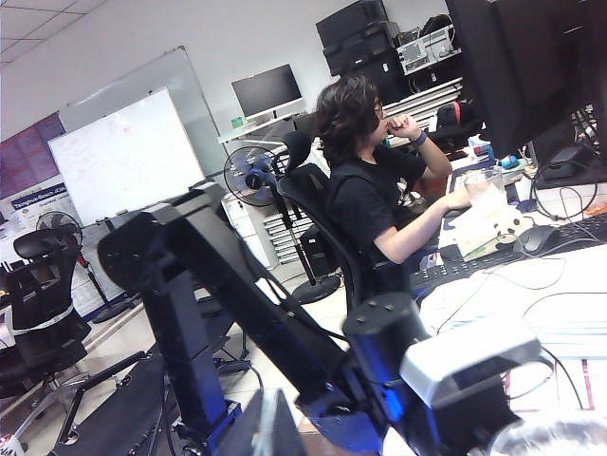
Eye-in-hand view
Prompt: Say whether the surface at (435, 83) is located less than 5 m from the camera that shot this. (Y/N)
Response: Y

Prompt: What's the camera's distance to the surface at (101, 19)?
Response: Approx. 371.4 cm

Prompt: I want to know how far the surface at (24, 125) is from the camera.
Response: Approx. 424.5 cm

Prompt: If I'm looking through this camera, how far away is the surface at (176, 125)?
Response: Approx. 355.7 cm

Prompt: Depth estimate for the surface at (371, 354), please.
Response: Approx. 31.7 cm

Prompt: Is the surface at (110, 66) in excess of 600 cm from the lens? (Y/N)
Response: N

